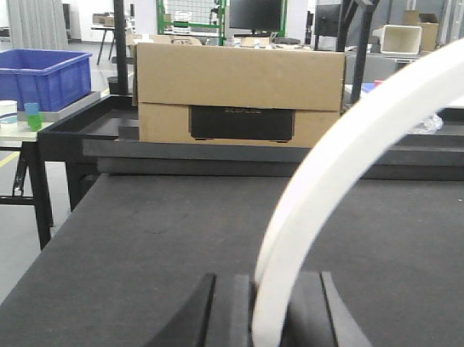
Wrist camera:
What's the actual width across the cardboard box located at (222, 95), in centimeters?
21.7 cm
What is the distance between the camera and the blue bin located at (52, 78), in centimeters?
137.7 cm
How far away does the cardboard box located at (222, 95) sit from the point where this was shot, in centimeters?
94.4 cm
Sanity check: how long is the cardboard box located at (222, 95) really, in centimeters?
46.7 cm
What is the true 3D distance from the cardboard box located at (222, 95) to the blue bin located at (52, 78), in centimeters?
74.6 cm
